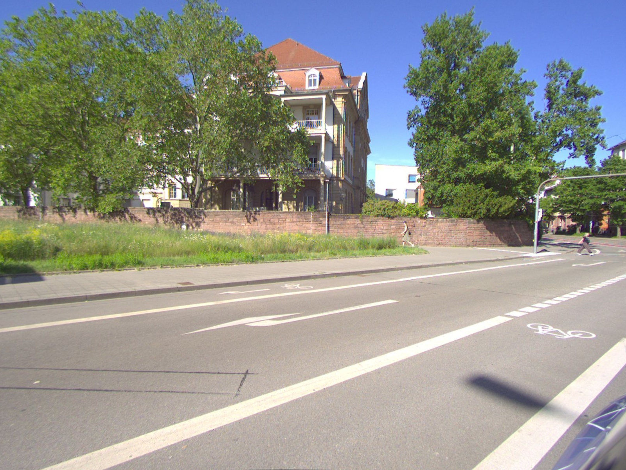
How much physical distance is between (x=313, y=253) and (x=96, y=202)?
25.4 meters

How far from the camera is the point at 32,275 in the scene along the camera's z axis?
9351 millimetres

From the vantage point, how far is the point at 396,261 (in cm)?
1701

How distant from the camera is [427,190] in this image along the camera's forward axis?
6183 cm

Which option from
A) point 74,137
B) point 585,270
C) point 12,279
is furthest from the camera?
point 74,137

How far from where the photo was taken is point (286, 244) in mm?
17732

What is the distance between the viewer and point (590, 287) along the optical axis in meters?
11.4

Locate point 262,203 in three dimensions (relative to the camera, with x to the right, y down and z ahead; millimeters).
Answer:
(-5956, -3619, 45493)

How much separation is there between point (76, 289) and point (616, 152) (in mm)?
96275

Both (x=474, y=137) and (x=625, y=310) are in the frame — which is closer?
(x=625, y=310)

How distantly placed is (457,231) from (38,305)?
30.3 m

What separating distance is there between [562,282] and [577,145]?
85.1 ft

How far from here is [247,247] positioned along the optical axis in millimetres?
16774

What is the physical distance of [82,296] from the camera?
769cm

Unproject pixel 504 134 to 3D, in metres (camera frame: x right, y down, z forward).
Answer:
(15.32, -7.76, 32.20)

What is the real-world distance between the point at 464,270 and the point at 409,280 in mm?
4128

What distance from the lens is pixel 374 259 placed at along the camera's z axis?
17.2 metres

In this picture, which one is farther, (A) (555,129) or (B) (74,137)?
(B) (74,137)

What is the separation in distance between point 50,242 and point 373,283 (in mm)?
9750

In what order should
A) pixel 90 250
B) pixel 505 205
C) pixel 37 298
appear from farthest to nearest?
pixel 505 205 > pixel 90 250 > pixel 37 298

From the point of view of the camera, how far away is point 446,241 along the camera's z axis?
104 ft

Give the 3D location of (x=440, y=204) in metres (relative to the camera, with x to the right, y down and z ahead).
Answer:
(21.62, -5.01, 67.80)

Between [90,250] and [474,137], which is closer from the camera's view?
[90,250]
